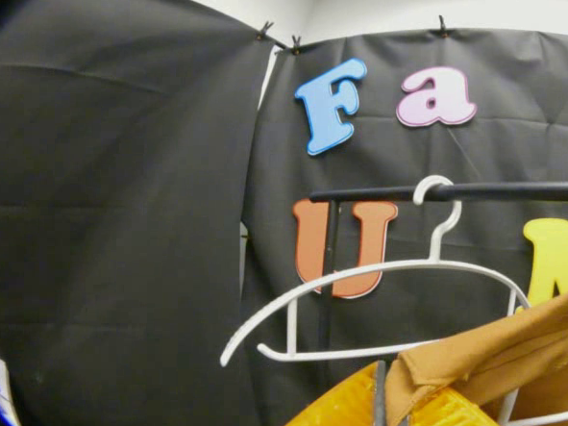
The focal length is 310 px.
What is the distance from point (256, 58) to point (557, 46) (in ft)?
3.174

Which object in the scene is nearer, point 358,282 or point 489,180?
point 489,180

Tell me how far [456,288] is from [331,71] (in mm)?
827

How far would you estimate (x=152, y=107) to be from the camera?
0.763 metres

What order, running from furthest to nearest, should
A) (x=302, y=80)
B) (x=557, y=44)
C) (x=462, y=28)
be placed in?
(x=302, y=80) → (x=462, y=28) → (x=557, y=44)

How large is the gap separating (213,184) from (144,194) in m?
0.217

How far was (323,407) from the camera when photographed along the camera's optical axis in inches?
3.76

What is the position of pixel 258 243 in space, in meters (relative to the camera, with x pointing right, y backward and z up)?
(-0.083, -0.960, -0.105)

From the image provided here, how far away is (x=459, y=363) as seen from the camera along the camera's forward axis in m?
0.099

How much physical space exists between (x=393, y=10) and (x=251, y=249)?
1.569 meters

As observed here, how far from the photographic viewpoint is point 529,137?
54.9 cm

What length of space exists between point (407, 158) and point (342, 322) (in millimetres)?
517

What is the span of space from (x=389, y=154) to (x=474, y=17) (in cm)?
107.8

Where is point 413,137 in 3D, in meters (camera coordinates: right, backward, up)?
(0.323, -0.734, 0.230)

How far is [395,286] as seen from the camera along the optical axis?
69.4 cm

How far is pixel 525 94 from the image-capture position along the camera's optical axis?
0.563 metres

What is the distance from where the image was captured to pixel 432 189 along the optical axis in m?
0.250

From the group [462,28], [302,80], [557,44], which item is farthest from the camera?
[302,80]

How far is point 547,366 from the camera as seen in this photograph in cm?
9.0

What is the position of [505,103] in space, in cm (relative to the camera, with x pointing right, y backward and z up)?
(52.5, -59.4, 33.7)

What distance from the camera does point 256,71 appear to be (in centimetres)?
97.6

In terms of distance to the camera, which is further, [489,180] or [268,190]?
[268,190]

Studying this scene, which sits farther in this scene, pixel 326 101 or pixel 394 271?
pixel 326 101
